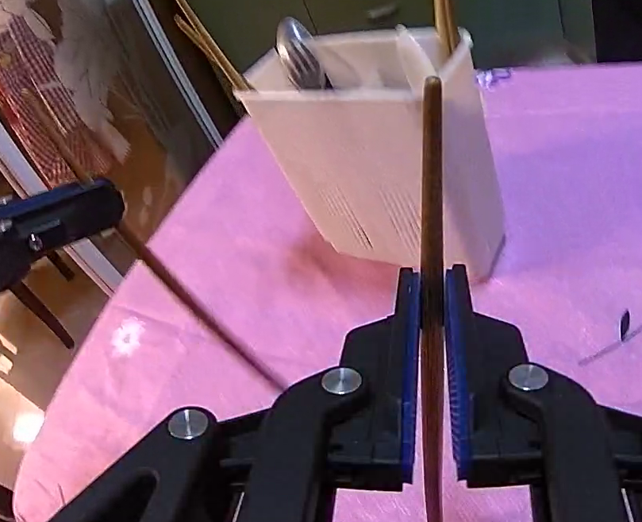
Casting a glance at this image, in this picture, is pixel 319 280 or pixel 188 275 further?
pixel 188 275

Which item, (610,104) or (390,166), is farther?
(610,104)

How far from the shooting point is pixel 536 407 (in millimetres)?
74

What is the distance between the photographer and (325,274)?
0.386 meters

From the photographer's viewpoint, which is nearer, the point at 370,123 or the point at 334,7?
the point at 370,123

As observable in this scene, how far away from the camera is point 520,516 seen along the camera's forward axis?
0.713 feet

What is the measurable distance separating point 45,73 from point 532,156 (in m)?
0.935

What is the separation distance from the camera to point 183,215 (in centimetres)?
52.7

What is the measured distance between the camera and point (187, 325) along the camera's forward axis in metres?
0.413

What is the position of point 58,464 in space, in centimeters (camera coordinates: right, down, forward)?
(-24.1, 18.9, 36.6)

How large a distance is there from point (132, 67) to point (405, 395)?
4.396 ft

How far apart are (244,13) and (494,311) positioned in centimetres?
150.2

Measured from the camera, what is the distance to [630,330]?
0.814ft

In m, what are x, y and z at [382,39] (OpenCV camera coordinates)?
(0.034, -0.131, 0.268)

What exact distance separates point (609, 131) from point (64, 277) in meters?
2.097

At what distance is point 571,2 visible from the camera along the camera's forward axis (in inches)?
52.06

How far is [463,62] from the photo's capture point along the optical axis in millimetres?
219

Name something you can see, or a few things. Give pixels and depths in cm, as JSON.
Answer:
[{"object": "pink flowered tablecloth", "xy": [627, 160], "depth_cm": 32.2}, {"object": "white utensil caddy", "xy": [384, 167], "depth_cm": 26.4}]
